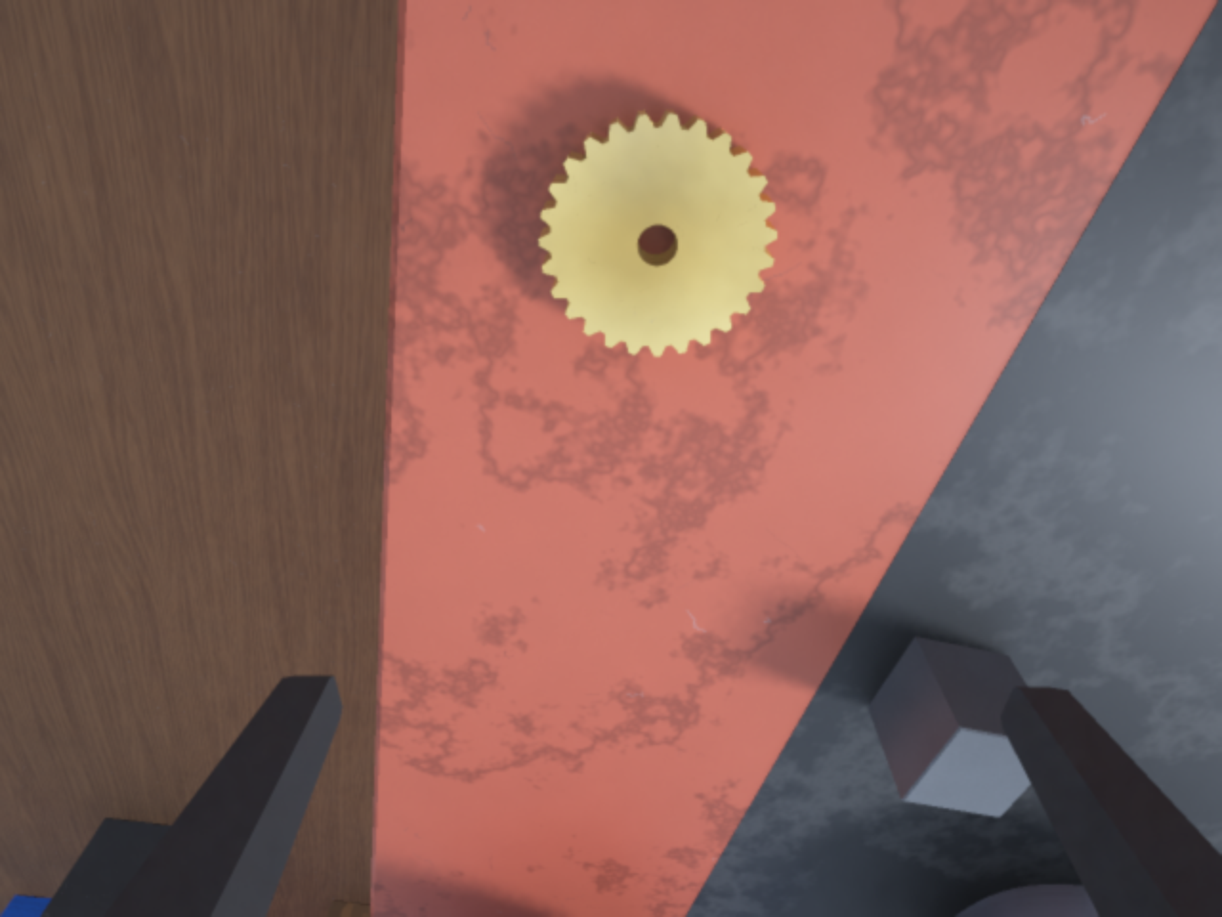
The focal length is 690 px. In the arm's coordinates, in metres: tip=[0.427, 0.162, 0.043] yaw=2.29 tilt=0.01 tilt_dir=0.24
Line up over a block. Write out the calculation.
Block: at (949, 728)
Spot straight below the gripper: (652, 435)
Error right in the image ~ 0.080 m
Error up in the image ~ -0.068 m
Image right, in the arm's axes = (cos(yaw), sin(yaw)) = (cos(2.29), sin(2.29)) = (-0.659, 0.752)
Image up, in the arm's axes = (-sin(yaw), cos(yaw)) = (-0.752, -0.659)
Move = error right * image right + error up * image up = 0.080 * (-0.659, 0.752) + (-0.068) * (-0.752, -0.659) = (-0.002, 0.105) m
New position = tip + move = (0.427, 0.162) + (-0.002, 0.105) = (0.425, 0.267) m
Length of the move = sqrt((-0.002)**2 + 0.105**2) = 0.105 m
Lined up before the move (within 0.02 m)? 0.105 >= 0.02, so no
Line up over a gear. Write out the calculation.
Gear: at (669, 193)
Spot straight below the gripper: (652, 435)
Error right in the image ~ 0.000 m
Error up in the image ~ 0.060 m
Image right, in the arm's axes = (cos(yaw), sin(yaw)) = (cos(2.29), sin(2.29)) = (-0.659, 0.752)
Image up, in the arm's axes = (-sin(yaw), cos(yaw)) = (-0.752, -0.659)
Move = error right * image right + error up * image up = 0.000 * (-0.659, 0.752) + 0.060 * (-0.752, -0.659) = (-0.045, -0.040) m
New position = tip + move = (0.427, 0.162) + (-0.045, -0.040) = (0.382, 0.122) m
Length of the move = sqrt((-0.045)**2 + (-0.040)**2) = 0.060 m
Lined up before the move (within 0.02 m)? 0.060 >= 0.02, so no
